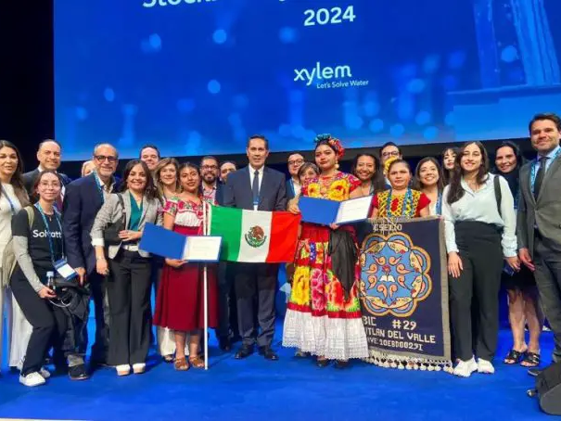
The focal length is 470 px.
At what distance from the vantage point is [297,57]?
5772 mm

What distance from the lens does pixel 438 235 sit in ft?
11.2

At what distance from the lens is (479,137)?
5401mm

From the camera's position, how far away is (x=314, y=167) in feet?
14.5

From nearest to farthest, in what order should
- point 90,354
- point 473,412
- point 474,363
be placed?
point 473,412, point 474,363, point 90,354

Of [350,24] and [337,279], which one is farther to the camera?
[350,24]

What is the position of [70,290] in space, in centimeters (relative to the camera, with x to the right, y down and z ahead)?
(-152, 58, 337)

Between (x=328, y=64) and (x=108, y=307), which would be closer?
(x=108, y=307)

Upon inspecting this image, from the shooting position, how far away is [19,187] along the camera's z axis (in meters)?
3.60

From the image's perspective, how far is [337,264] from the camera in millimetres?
3434

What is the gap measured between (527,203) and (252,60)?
3812mm

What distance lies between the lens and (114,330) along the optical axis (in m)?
3.43

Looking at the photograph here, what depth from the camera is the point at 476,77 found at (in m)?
5.34

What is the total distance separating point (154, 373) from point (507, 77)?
477 cm

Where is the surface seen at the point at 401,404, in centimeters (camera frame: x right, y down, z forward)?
(71, 115, 277)

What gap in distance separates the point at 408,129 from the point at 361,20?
55.9 inches

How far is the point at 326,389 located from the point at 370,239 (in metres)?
1.15

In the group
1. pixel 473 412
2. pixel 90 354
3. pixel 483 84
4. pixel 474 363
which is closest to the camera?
pixel 473 412

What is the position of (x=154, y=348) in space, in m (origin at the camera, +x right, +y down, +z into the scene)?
(-1.15, 1.26, 4.26)

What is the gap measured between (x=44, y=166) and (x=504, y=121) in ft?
15.6

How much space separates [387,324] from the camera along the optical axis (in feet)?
11.6

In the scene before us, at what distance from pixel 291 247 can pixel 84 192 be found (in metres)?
1.62

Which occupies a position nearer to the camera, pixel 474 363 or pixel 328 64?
pixel 474 363
